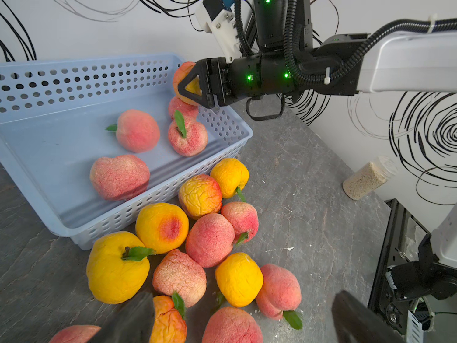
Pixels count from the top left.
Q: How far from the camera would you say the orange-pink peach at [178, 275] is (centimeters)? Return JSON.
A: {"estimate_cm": 25.1}
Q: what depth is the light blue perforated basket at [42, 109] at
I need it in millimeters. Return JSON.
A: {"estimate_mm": 334}
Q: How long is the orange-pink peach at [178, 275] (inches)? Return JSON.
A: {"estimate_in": 2.6}
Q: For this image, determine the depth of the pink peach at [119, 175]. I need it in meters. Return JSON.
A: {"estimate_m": 0.281}
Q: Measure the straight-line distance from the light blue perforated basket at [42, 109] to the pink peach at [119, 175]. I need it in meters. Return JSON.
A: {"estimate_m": 0.196}
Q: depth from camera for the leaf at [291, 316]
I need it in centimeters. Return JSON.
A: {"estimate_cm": 27.3}
